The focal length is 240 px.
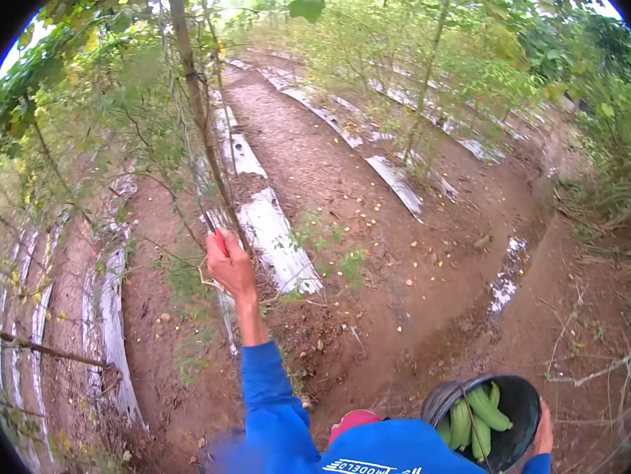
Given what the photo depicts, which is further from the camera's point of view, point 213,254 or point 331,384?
point 331,384

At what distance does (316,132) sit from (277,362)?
2.652m

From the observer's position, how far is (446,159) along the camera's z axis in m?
2.270

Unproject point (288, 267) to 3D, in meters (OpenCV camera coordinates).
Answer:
(-0.170, 0.188, 1.480)

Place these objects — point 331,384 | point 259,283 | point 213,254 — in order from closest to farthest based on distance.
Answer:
point 213,254 → point 331,384 → point 259,283

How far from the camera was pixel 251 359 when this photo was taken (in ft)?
1.266

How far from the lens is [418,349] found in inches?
49.53

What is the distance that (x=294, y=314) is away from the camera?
1.244m

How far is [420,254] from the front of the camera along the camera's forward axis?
1539 mm

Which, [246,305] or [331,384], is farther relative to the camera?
[331,384]

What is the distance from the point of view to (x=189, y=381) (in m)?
1.135

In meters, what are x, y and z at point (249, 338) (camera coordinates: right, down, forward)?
(-0.121, 0.179, 0.396)

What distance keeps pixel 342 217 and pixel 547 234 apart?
2447mm

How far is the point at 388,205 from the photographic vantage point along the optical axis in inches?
72.79

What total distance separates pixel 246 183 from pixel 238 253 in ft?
5.506

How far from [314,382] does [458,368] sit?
0.899 meters

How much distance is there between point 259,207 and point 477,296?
1.759 meters

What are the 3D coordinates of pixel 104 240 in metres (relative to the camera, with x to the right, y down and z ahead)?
(-2.077, -0.001, 1.696)

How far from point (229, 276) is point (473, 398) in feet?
2.194

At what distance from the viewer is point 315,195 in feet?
6.635

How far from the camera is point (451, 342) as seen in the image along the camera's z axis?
1254 millimetres

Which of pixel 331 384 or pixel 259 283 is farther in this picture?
pixel 259 283

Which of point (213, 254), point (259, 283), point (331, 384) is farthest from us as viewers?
point (259, 283)
